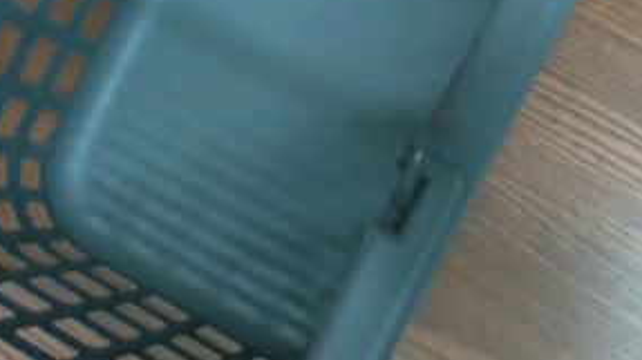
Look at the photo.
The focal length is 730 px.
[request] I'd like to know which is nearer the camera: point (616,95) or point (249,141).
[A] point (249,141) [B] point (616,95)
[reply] B
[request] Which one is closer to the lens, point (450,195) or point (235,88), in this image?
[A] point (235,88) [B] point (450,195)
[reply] B
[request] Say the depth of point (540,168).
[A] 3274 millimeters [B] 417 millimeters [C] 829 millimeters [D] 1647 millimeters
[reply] B
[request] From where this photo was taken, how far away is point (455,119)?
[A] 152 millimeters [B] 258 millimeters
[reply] A
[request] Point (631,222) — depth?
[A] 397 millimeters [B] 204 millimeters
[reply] A
